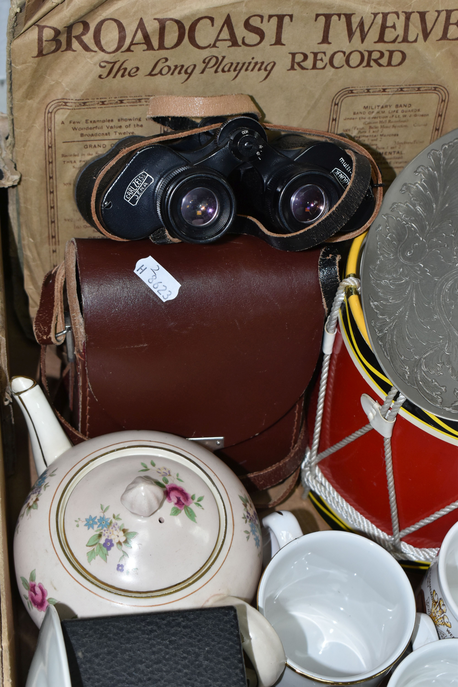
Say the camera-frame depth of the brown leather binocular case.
In this image, the depth of the brown leather binocular case is roughly 49.1cm.
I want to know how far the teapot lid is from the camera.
The distance from the camera to the teapot lid comes out to 41.6cm.
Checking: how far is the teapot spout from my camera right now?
The camera is separated from the teapot spout by 48.4cm.
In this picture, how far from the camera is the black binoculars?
The distance between the lens and the black binoculars is 46.3cm.
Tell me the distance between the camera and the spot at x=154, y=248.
The distance from the camera to the spot at x=154, y=248 comes out to 49.5cm.
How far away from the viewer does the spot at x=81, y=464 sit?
From the lens, the spot at x=81, y=464 is about 44.8cm away.
